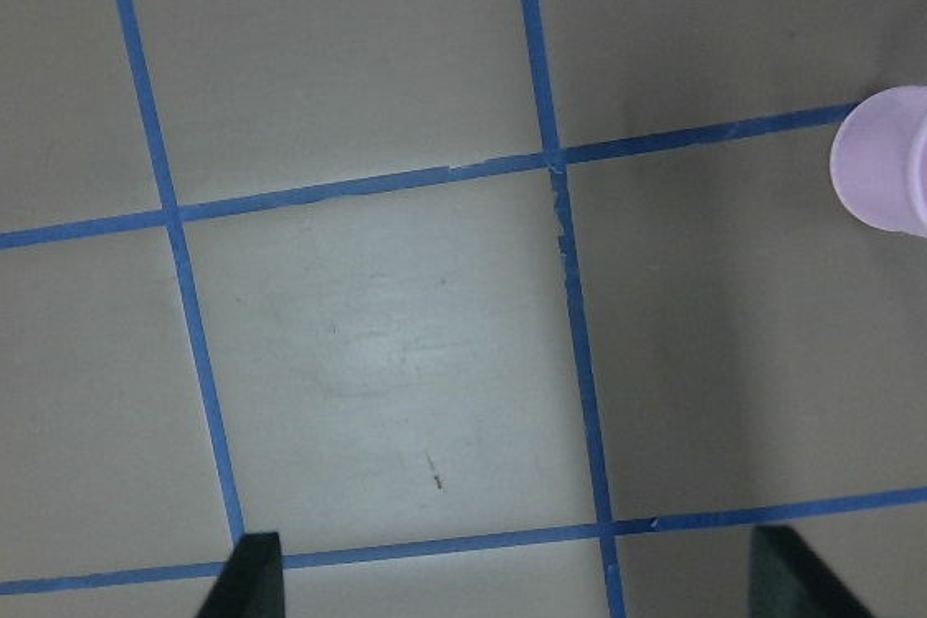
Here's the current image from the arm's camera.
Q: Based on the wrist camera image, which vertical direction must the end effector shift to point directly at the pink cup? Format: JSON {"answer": "up"}
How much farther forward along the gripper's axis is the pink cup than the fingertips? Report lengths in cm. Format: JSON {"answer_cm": 21.4}
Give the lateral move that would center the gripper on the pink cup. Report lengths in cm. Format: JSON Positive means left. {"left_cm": -19.9}
